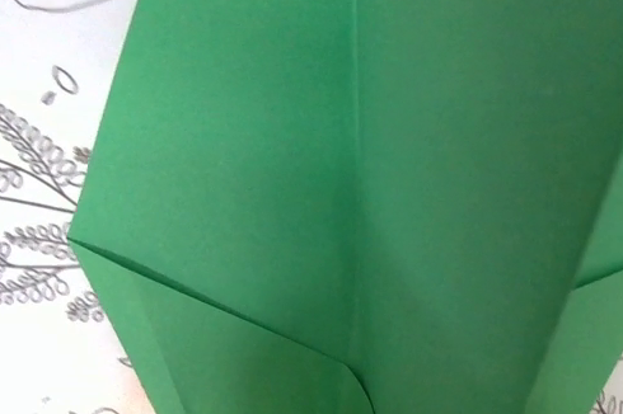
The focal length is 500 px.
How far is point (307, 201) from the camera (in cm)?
8.3
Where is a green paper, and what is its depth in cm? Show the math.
Location: (360, 161)
Opposite edges: (88, 273), (612, 273)
Size in pixels = 612 - 88 = 524 px
Actual size: about 9.1 cm
Depth = focal length * actual size / size in pixels = 500 * 9.1 / 524 = 8.7 cm
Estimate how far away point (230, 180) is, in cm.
8.1
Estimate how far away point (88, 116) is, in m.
0.081
